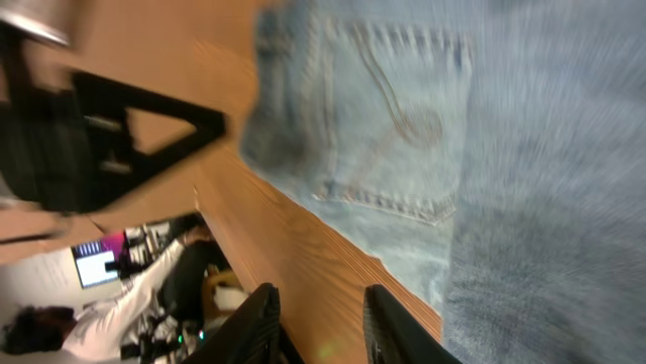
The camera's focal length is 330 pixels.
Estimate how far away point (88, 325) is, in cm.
153.3
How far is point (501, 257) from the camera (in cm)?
18.8
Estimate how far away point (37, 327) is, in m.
1.504
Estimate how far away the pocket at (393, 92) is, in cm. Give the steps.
True size ≈ 12.5 cm
Opposite edges: (382, 208), (401, 25)
Apparent size = sqrt((401 - 382)^2 + (208 - 25)^2) = 184 px
Depth = focal length * true size / apparent size = 330 * 12.5 / 184 = 22.4 cm
